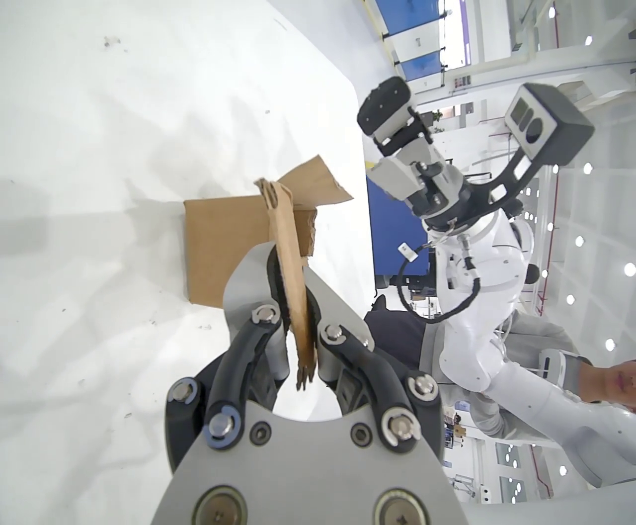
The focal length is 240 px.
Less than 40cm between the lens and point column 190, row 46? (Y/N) Y.
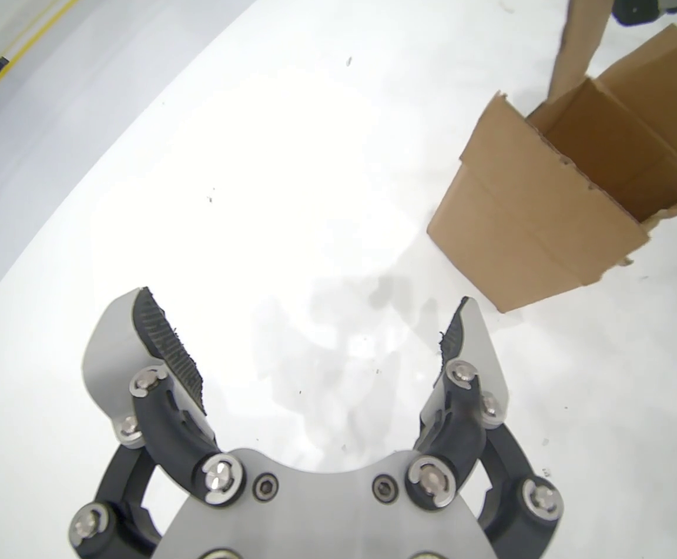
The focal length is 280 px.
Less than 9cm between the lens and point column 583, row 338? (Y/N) N.
